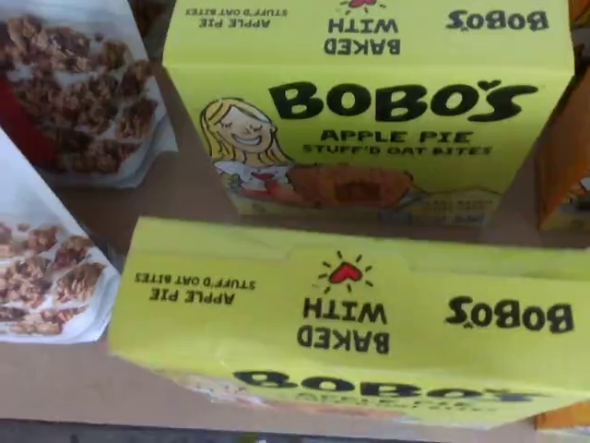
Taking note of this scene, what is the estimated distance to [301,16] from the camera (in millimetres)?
218

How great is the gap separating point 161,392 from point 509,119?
0.239m

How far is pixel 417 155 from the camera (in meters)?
0.263

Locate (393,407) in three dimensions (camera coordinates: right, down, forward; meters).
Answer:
(0.037, 0.072, 0.230)

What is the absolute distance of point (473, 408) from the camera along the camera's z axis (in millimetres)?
219

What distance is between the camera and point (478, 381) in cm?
16.9

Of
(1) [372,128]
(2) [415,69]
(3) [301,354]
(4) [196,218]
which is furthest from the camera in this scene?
(4) [196,218]

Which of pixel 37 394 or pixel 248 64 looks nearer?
pixel 248 64

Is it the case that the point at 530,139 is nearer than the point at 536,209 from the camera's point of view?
Yes

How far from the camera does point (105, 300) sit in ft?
1.053

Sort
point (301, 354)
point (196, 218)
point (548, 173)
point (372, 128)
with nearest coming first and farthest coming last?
point (301, 354), point (372, 128), point (548, 173), point (196, 218)

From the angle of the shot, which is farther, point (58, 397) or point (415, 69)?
point (58, 397)

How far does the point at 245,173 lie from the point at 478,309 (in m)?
0.163

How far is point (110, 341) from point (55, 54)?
159 mm

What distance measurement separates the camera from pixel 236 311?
181mm

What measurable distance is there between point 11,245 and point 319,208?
0.531 ft

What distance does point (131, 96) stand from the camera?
312 millimetres

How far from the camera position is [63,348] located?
340 millimetres

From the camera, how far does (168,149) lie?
377mm

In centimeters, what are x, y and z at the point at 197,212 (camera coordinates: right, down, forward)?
(-6.8, -1.2, 36.1)

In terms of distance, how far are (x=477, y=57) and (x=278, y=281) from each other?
109 mm

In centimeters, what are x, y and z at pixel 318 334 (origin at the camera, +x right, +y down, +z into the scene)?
(0.5, 3.3, 17.6)

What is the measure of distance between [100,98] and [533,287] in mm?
237
